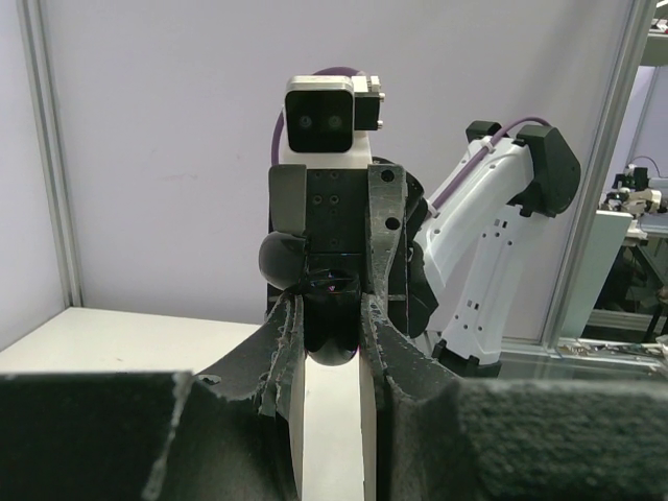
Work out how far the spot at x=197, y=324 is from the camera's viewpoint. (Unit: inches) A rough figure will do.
33 inches.
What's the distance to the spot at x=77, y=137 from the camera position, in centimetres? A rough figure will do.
79 centimetres.
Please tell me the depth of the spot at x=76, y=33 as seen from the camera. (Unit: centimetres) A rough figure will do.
73 centimetres.
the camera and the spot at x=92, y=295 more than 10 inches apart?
Yes.
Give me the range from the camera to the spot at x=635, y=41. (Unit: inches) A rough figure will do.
26 inches.
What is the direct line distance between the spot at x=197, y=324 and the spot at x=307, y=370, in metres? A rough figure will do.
0.27 metres.
